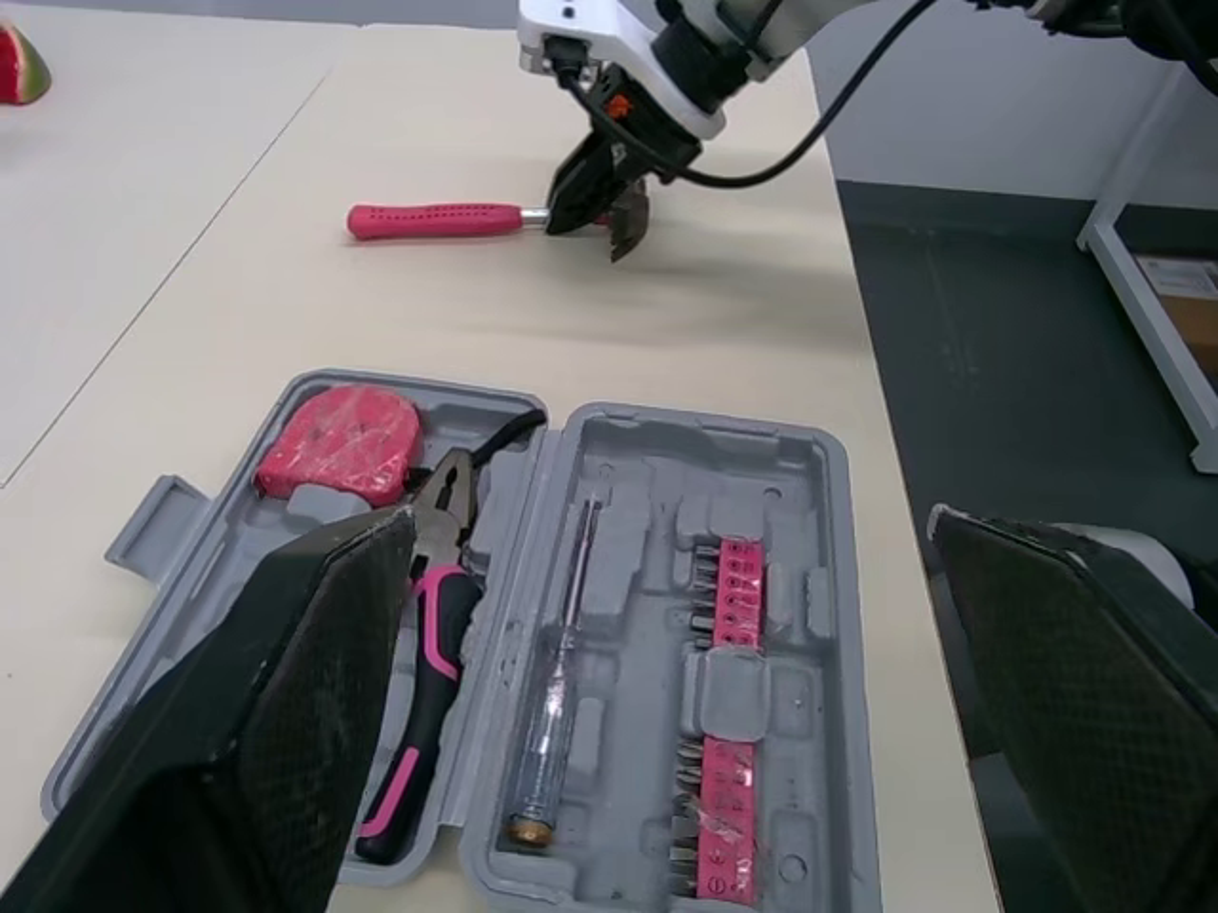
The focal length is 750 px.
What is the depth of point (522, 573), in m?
0.272
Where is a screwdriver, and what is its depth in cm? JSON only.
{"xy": [547, 740], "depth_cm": 24.0}
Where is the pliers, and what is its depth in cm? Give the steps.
Position in the image: (446, 590)
Endpoints: (394, 860), (462, 449)
Apparent span = sqrt((462 - 394)^2 + (860 - 449)^2) = 417 px
Real span: about 15.4 cm
Distance = focal length * real span / apparent span = 750 * 15.4 / 417 = 27.7 cm
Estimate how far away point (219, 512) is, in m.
0.287
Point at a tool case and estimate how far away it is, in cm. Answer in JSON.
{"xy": [682, 484], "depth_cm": 31.8}
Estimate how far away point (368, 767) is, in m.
0.083
